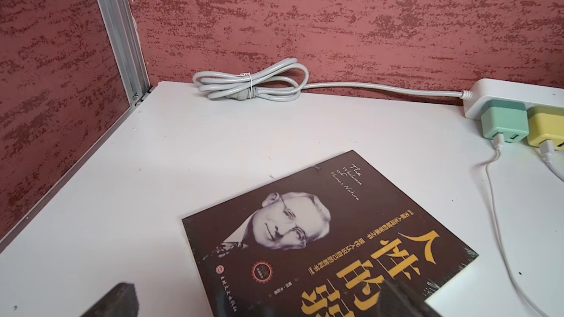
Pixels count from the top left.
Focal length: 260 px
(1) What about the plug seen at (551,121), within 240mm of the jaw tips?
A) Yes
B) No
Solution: B)
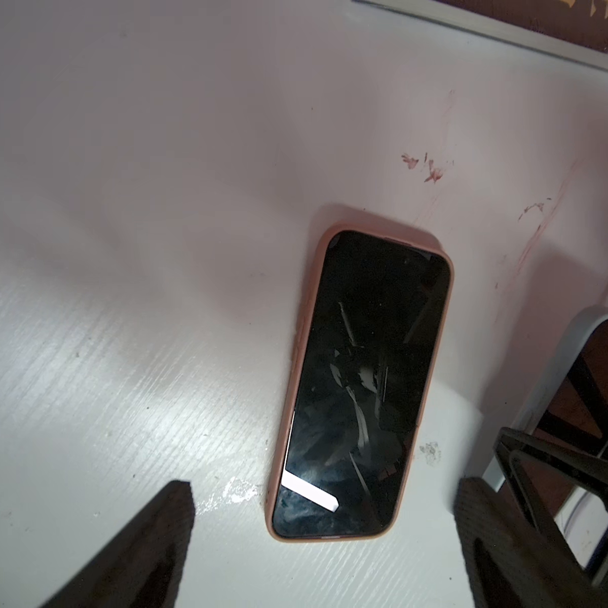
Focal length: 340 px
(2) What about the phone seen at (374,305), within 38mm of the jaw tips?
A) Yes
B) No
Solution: B)
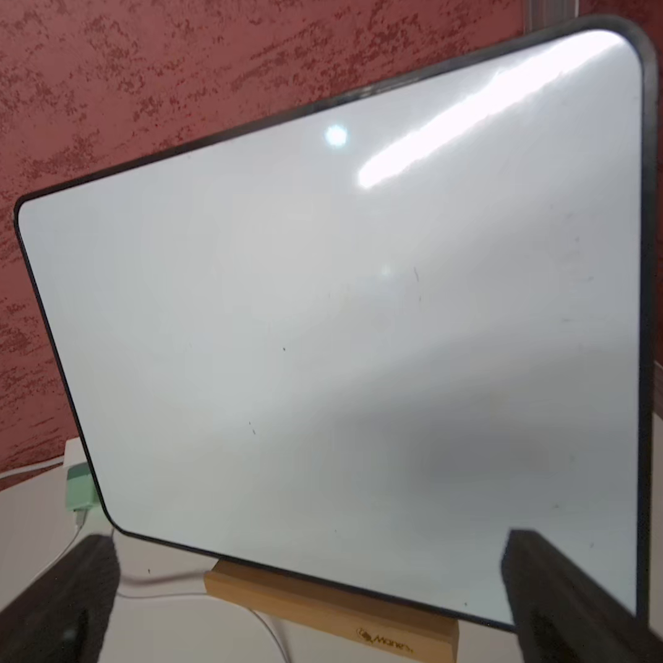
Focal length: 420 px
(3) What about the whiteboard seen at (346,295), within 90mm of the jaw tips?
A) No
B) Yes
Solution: A)
